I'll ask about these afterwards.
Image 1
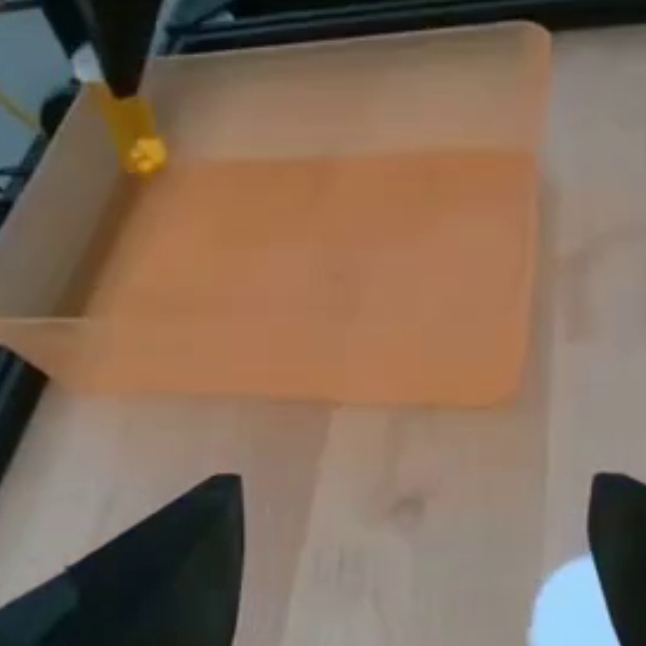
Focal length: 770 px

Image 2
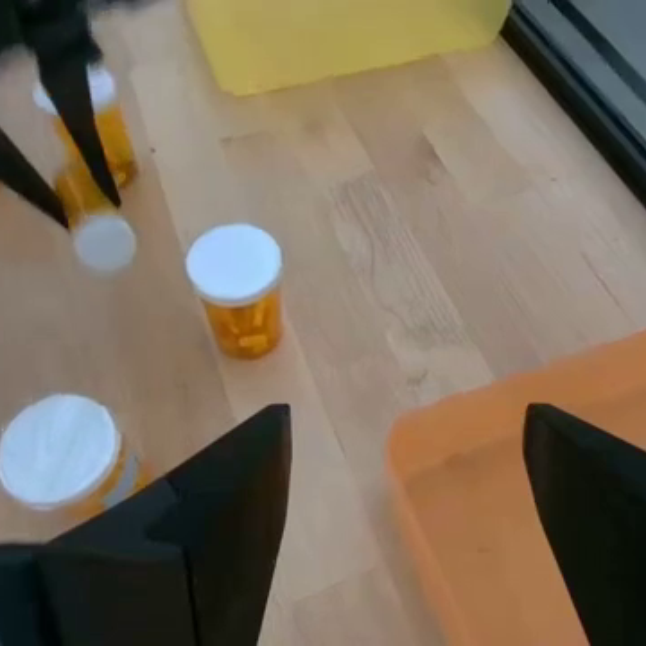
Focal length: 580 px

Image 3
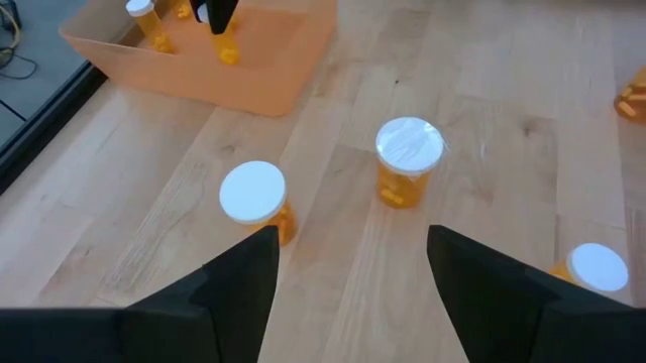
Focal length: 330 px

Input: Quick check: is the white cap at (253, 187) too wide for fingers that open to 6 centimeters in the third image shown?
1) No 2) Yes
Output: 1) No
